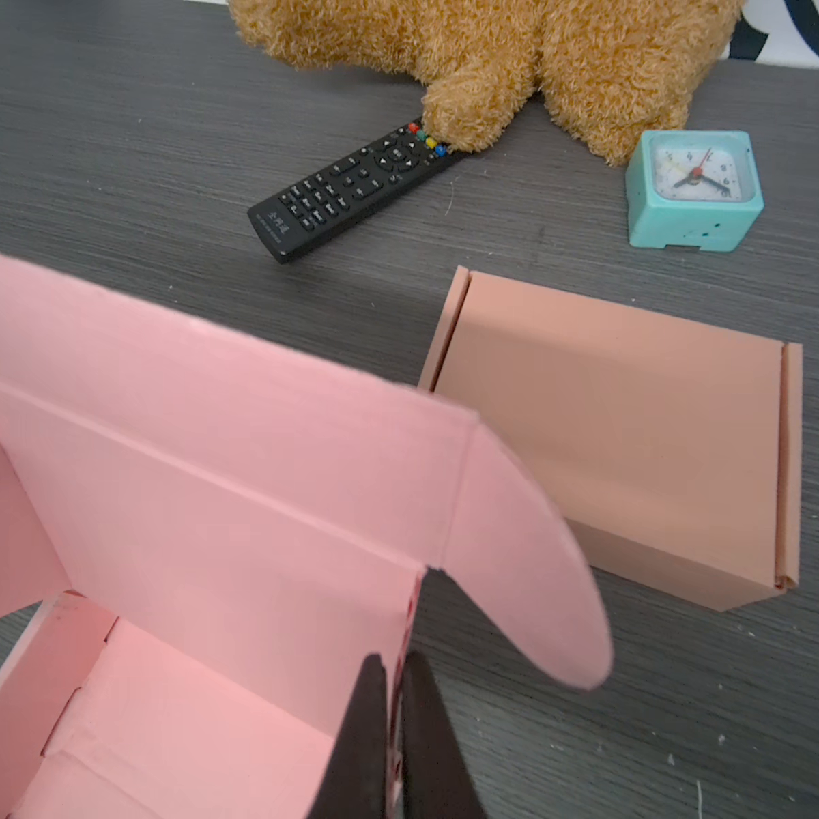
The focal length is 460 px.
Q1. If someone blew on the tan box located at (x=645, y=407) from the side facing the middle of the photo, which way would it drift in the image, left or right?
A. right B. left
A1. A. right

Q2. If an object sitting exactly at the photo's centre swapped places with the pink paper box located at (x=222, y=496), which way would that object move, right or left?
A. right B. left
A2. B. left

